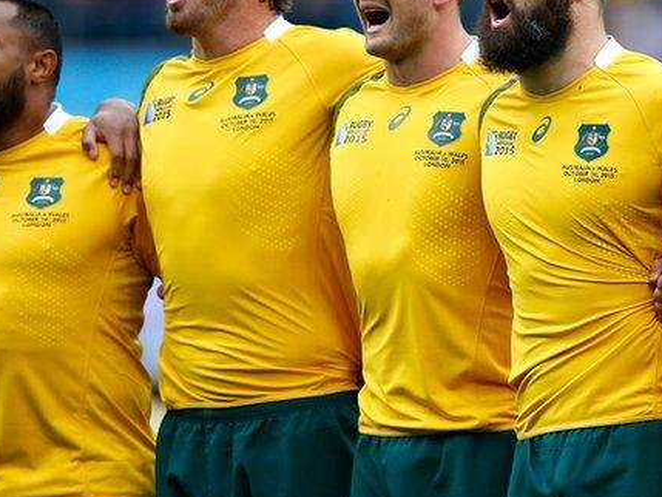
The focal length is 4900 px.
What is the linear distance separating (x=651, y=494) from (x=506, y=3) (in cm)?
180

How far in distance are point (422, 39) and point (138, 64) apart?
14774 mm

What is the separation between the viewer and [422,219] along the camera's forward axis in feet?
53.5

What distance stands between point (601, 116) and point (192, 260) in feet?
5.41

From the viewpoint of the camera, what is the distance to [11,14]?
17.9m

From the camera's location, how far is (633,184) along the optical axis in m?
15.8

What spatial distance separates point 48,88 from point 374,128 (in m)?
1.80

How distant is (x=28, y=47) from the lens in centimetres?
1783

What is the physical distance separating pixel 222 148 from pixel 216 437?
0.99 metres

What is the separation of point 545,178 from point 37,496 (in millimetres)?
2298

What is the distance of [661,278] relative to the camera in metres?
15.8

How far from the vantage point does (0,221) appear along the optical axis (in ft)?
56.8

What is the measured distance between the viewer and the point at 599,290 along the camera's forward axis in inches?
623

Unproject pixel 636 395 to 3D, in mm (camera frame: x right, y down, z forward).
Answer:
(979, 472, 15684)

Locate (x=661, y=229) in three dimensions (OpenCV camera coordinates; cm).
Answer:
(108, -6, 1602)

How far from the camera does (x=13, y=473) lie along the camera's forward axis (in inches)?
672

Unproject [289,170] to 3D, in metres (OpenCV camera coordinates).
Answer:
(-0.14, -0.27, 16.89)

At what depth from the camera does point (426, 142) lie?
16.5 meters
